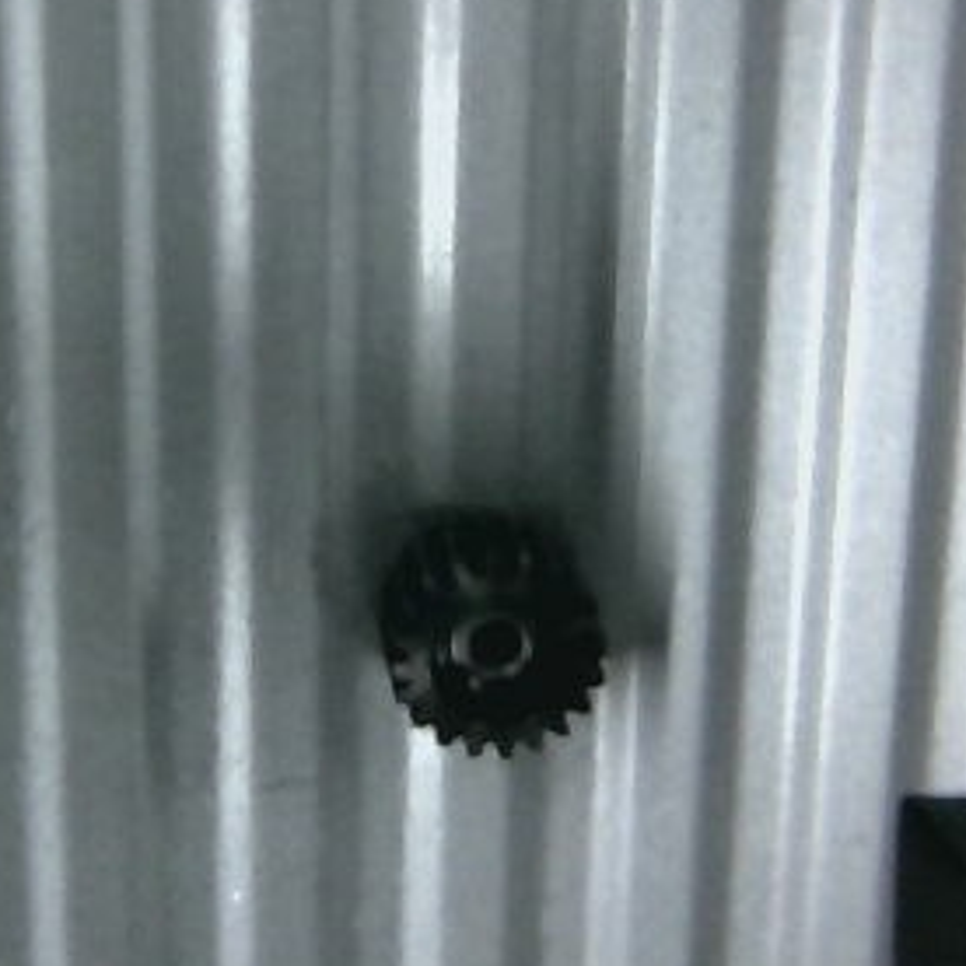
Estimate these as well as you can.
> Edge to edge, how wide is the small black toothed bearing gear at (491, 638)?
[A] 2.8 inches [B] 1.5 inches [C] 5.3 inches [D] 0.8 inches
D
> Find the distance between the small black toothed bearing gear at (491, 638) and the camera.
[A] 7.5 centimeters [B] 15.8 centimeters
B
